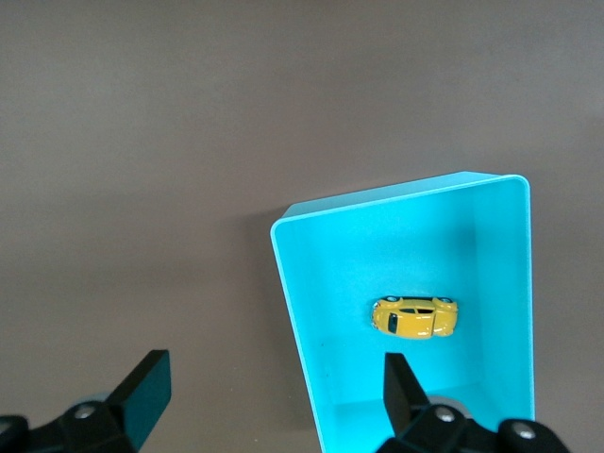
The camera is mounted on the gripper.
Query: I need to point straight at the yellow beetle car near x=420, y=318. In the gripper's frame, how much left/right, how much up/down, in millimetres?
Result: Move the gripper 154 millimetres to the right and 82 millimetres down.
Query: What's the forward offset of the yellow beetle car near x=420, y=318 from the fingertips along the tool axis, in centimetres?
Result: That'd be 27.0 centimetres.
